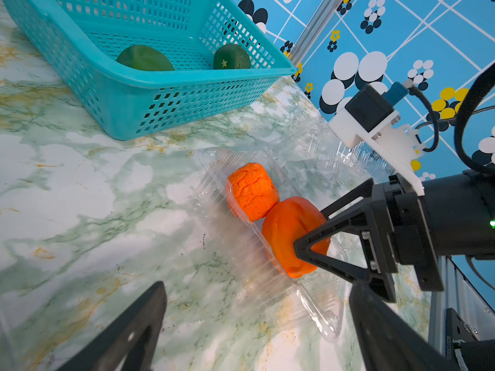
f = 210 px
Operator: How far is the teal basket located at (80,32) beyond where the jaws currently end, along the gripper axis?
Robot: 10.3 cm
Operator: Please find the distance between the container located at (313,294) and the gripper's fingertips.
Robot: 19.7 cm
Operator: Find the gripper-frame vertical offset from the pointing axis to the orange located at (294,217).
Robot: 5.4 cm down
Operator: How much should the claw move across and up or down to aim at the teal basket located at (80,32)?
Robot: 11.7 cm left, 10.4 cm up
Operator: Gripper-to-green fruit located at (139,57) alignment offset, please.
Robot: 12.4 cm left, 9.2 cm up
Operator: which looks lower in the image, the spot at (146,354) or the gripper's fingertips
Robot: the spot at (146,354)
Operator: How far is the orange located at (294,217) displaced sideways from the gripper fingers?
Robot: 4.4 cm right
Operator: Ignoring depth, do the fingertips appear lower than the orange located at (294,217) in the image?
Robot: yes
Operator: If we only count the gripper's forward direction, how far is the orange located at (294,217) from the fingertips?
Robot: 12.1 cm
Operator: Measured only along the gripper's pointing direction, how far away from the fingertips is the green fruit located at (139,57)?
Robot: 19.2 cm
